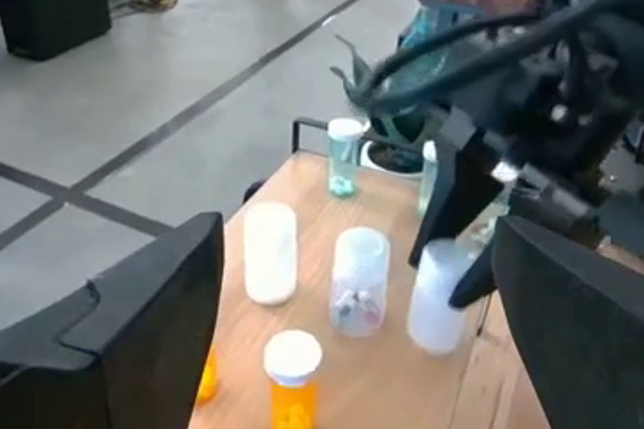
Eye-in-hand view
Ignore everything else; how wide is the white cap at (292, 350)? Answer in centimeters. Leave out the unit.
Answer:
2.6
